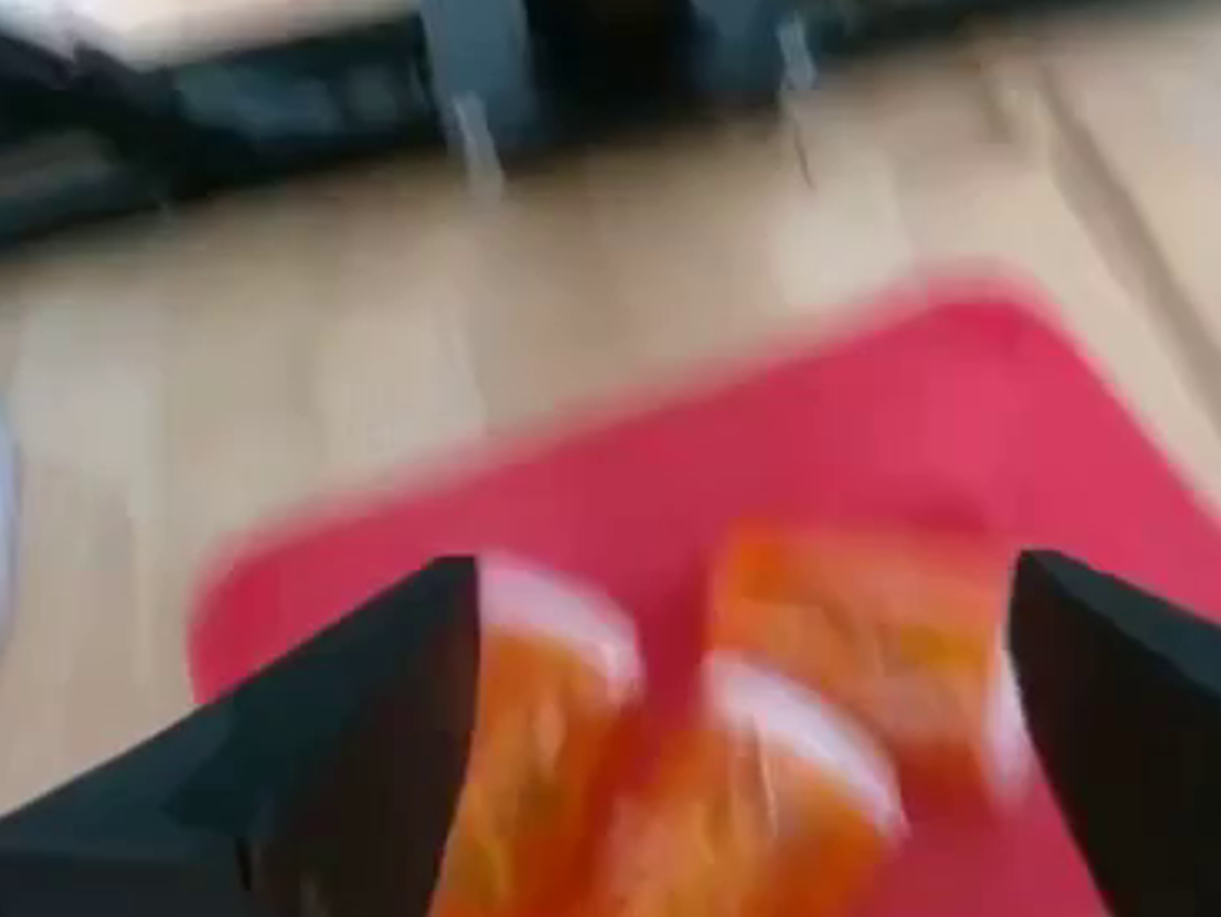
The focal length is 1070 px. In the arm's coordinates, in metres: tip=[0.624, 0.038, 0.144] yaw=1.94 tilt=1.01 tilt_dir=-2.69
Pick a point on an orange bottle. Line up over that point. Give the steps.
Orange bottle: pixel (762, 825)
Spot straight below the gripper: (785, 877)
Error right in the image ≈ -0.003 m
Error up in the image ≈ 0.008 m
Image right, in the arm's axes = (cos(yaw), sin(yaw)) = (cos(1.94), sin(1.94)) = (-0.361, 0.933)
Image up, in the arm's axes = (-sin(yaw), cos(yaw)) = (-0.933, -0.361)
Move = error right × image right + error up × image up = -0.003 × (-0.361, 0.933) + 0.008 × (-0.933, -0.361) = (-0.006, -0.006) m
Target = tip + move = (0.624, 0.038) + (-0.006, -0.006) = (0.618, 0.032) m
Distance to move = √((-0.006)² + (-0.006)²) = 0.008 m
Already lined up (within 0.02 m)? 0.008 < 0.02, so yes
